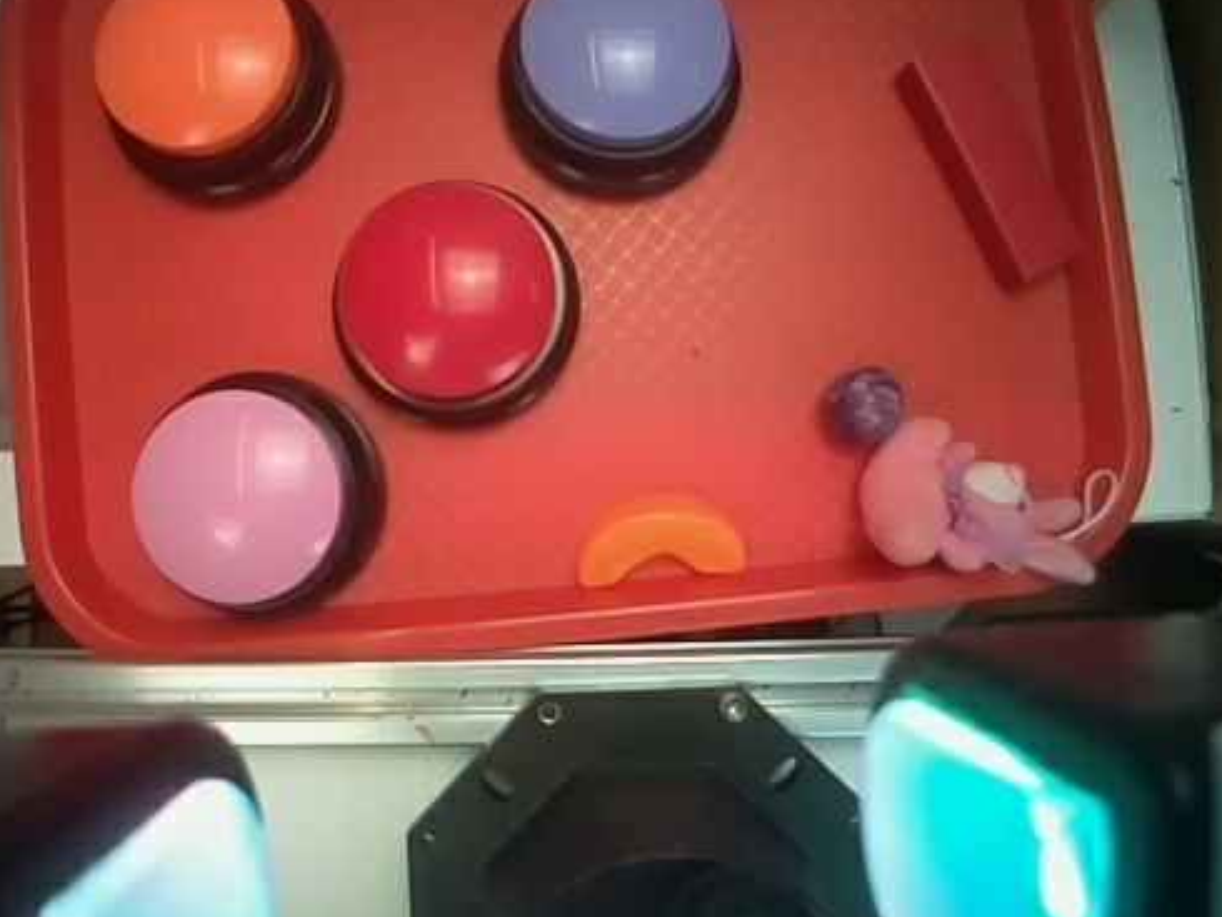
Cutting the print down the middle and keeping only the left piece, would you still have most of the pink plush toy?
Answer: no
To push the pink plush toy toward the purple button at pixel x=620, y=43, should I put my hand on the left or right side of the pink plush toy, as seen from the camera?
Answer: right
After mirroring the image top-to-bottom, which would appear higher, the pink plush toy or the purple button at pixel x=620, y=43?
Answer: the pink plush toy
